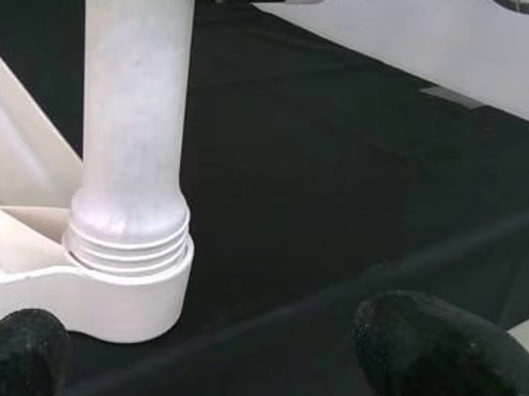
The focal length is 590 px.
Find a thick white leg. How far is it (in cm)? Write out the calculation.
Pixel: (130, 212)
Edges: (85, 114), (184, 117)
Apparent size = √((184 − 85)² + (117 − 114)²) = 99 px
Physical size ≈ 3.6 cm
Depth = focal length × physical size ÷ apparent size = 590 × 3.6 ÷ 99 = 21.5 cm
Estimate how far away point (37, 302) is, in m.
0.229
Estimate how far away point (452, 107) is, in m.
0.580
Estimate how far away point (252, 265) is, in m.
0.304
